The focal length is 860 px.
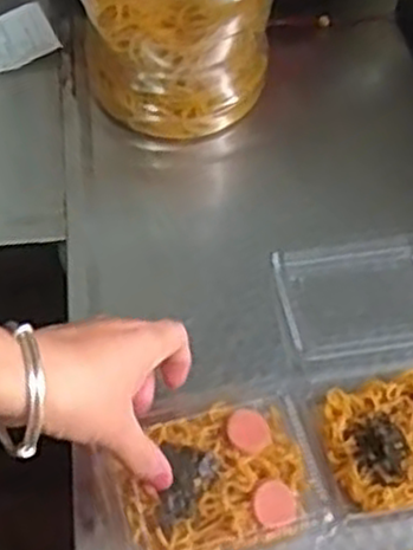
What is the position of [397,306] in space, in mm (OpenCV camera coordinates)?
(123, 20, 566)

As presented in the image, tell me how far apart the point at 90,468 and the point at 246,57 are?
10.89 inches

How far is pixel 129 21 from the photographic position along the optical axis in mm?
539

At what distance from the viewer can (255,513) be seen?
1.492 feet

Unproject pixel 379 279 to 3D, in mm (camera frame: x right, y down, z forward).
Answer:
(112, 2, 565)

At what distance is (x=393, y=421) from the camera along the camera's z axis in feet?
1.609

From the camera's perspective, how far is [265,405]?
1.611 ft

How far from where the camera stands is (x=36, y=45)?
0.631 m

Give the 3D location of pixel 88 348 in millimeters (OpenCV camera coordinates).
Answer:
(-54, 33, 399)

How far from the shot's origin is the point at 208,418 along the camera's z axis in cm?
48.1

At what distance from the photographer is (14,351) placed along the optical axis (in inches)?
14.81

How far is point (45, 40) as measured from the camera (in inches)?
24.74

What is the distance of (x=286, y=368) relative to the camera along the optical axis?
52.9cm
